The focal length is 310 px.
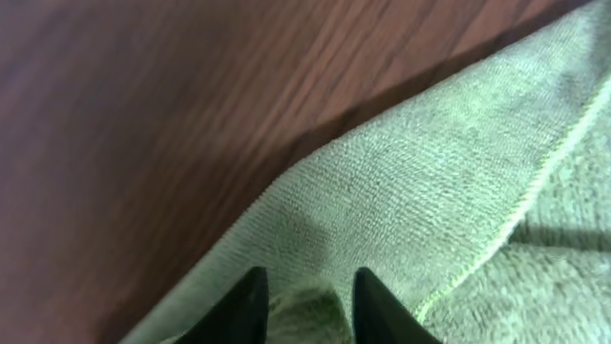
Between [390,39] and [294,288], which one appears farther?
[390,39]

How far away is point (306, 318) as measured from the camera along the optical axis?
0.348 feet

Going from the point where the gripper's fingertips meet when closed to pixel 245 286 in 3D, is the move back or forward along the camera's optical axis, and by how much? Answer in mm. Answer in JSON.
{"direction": "back", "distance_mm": 17}

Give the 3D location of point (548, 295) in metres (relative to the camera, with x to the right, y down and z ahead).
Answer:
(0.080, 0.041, 0.101)

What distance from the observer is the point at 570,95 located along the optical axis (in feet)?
0.352

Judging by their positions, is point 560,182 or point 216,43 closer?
point 560,182

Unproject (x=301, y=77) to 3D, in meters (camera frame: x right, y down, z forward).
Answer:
(-0.003, -0.043, 0.140)

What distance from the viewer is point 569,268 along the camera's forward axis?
10.2cm

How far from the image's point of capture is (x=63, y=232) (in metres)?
0.143

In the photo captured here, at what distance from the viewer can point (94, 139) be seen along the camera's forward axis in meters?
0.147

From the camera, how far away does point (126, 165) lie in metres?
0.144

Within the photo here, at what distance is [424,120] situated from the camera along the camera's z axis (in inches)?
4.41

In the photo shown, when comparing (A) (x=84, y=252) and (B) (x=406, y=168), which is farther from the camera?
(A) (x=84, y=252)

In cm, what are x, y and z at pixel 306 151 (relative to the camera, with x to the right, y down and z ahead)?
(0.0, -0.9, 13.6)

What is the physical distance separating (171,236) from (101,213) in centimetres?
3.6

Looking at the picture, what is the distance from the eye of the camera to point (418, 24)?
0.452 feet

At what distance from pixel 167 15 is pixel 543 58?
16.4 centimetres

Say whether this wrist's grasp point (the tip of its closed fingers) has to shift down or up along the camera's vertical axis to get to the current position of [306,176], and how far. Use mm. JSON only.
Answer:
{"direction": "up", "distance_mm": 33}

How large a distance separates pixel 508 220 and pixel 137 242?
147 mm

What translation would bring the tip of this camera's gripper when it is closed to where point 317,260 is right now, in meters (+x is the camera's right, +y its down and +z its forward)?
(0.004, -0.004, 0.010)

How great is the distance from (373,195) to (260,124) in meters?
0.062

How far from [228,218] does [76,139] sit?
0.085 meters

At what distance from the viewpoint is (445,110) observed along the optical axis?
112mm

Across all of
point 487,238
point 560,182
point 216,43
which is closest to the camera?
point 487,238

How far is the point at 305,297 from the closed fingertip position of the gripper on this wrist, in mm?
13

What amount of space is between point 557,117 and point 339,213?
8.3cm

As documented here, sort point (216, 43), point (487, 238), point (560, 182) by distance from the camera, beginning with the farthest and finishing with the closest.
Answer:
point (216, 43)
point (560, 182)
point (487, 238)
